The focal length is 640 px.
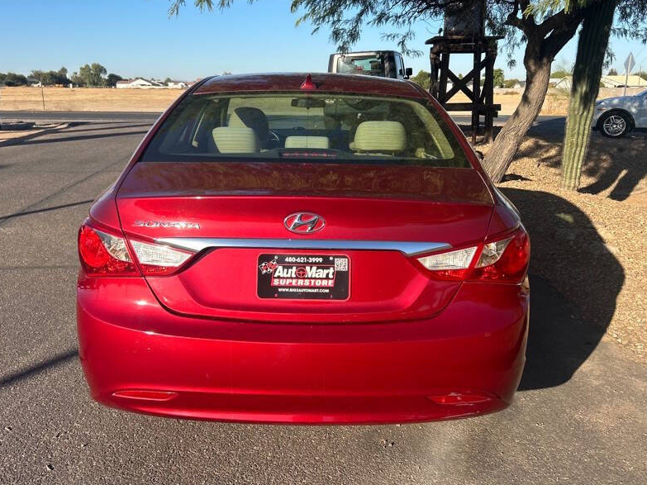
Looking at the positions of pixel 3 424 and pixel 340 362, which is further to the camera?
pixel 3 424

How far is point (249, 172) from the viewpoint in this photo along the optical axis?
9.25 ft

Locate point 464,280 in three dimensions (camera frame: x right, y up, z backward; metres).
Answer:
(0.55, -0.15, -2.53)

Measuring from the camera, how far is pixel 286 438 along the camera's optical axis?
3111mm

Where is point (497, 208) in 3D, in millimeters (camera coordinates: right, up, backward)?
(715, 141, -2656)

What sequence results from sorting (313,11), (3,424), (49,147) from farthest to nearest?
(49,147)
(313,11)
(3,424)

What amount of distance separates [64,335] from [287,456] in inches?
78.5

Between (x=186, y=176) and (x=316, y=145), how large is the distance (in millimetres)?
977

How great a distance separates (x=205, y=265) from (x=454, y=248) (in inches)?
37.9

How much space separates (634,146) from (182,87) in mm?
54859

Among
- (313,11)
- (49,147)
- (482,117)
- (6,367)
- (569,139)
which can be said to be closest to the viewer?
(6,367)

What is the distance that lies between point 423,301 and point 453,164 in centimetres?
93

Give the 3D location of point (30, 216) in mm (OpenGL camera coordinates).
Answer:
(-3490, 307, -7590)

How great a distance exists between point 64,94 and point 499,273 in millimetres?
56318

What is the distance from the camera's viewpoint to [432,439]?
10.2 ft

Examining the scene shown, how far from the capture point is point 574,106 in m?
7.73

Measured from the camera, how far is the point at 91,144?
16.2 meters

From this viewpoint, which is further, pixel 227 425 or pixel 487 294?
pixel 227 425

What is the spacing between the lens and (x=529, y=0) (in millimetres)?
8375

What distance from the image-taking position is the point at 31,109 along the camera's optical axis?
39.0m

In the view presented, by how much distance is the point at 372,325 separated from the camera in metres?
2.49

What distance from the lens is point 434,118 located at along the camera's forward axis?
11.8 ft

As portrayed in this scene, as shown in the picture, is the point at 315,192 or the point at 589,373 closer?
the point at 315,192
